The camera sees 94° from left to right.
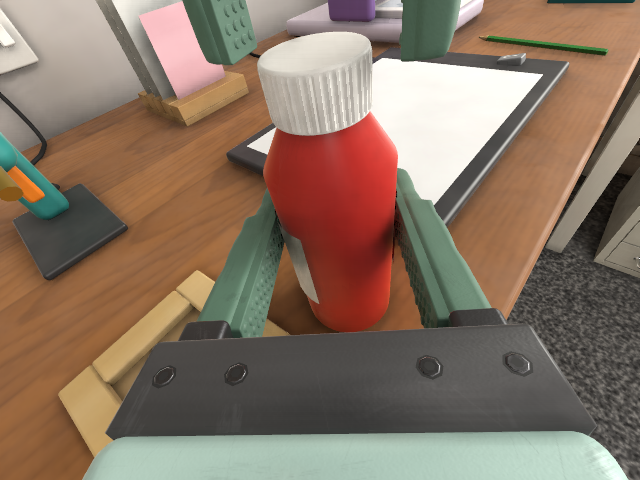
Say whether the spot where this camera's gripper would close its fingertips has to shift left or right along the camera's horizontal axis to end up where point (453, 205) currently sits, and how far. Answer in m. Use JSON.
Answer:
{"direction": "right", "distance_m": 0.085}

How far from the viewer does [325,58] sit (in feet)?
0.269

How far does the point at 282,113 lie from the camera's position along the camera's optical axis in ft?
0.295

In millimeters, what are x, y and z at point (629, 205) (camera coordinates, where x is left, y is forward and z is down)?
(-978, 948, -109)

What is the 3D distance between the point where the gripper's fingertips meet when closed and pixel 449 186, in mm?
106

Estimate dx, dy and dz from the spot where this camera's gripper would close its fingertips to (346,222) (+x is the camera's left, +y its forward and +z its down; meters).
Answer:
(0.000, -0.059, 0.022)

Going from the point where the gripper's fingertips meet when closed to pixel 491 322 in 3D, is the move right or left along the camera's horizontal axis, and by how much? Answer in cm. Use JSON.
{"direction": "right", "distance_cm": 3.1}

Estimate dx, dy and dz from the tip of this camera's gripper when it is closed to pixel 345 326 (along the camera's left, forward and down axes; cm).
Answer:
(-0.5, 0.2, 7.7)

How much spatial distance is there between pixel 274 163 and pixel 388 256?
6.8cm

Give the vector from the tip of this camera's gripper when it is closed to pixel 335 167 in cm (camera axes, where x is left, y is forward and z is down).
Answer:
(0.4, -7.0, 0.5)

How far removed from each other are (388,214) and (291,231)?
0.127 ft

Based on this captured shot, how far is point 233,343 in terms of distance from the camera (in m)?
0.065

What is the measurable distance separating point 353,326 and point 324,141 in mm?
110

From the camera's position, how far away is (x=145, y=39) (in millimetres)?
363

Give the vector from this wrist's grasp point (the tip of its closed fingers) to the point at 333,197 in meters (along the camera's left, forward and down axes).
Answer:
(0.005, -0.067, 0.014)

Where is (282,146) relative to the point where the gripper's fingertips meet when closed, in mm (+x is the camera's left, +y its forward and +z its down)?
(22, -65, -3)

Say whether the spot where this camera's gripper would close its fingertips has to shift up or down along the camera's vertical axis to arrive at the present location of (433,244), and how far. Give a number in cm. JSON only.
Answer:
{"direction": "down", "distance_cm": 3.0}

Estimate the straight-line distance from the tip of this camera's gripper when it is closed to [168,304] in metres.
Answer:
0.133

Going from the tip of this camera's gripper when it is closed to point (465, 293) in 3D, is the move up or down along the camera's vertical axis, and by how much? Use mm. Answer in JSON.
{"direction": "down", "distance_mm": 43}

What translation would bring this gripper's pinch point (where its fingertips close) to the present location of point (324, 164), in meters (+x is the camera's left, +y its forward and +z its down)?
(0.008, -0.070, 0.004)
